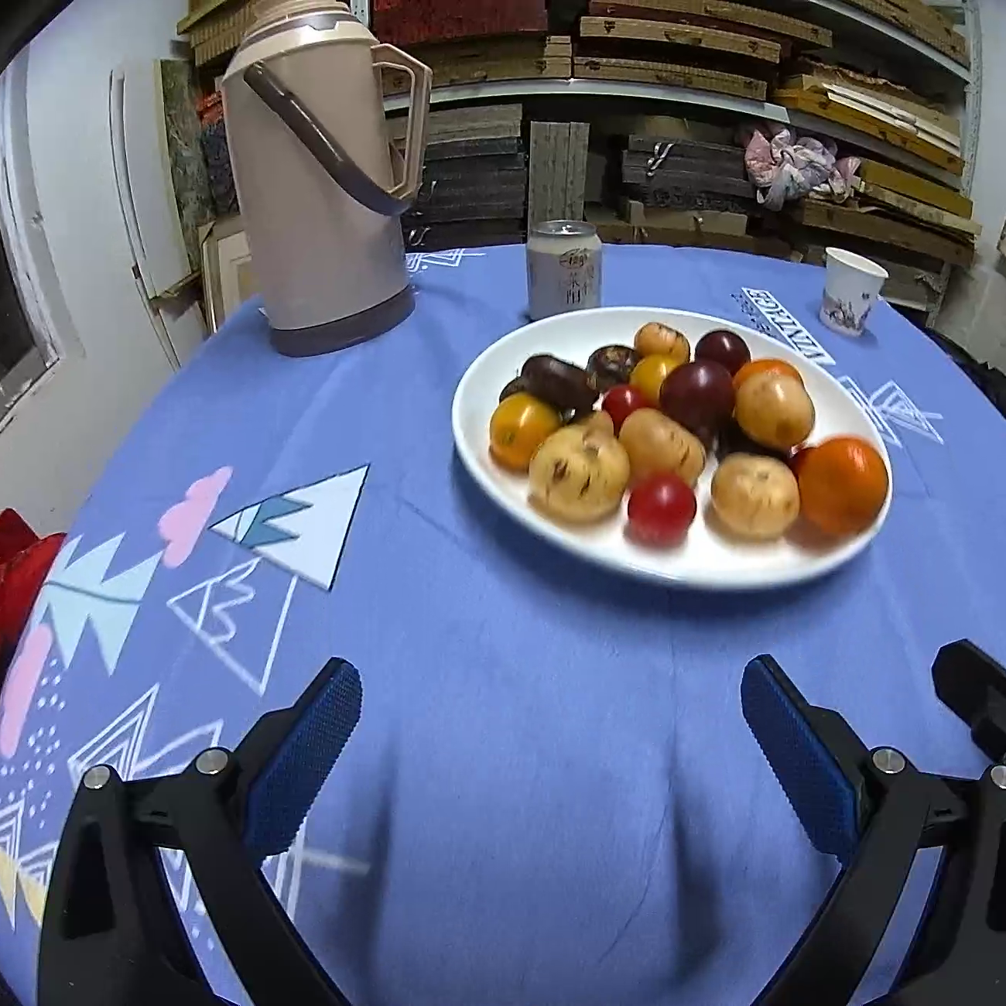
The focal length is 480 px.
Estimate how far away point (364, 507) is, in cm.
25.3
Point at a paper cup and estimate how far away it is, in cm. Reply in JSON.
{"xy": [853, 291], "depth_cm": 37.7}
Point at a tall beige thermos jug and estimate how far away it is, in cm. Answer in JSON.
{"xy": [319, 194], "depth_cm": 28.5}
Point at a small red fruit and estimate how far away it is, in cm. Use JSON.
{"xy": [661, 509], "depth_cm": 20.9}
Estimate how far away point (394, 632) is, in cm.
20.1
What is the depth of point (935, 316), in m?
1.19
